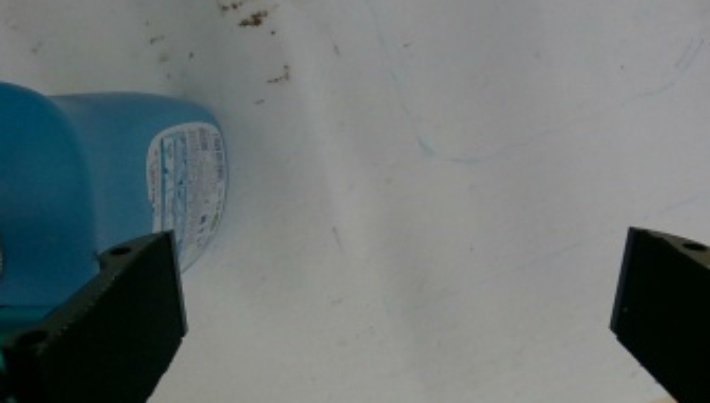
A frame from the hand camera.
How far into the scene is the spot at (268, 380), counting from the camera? It's about 11.4 inches away.
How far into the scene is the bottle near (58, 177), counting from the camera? It's about 4.1 inches away.
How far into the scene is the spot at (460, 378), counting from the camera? It's about 11.6 inches away.
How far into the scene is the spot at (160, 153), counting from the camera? It's about 6.4 inches away.
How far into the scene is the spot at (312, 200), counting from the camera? It's about 10.7 inches away.
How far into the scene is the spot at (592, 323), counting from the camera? It's about 11.6 inches away.
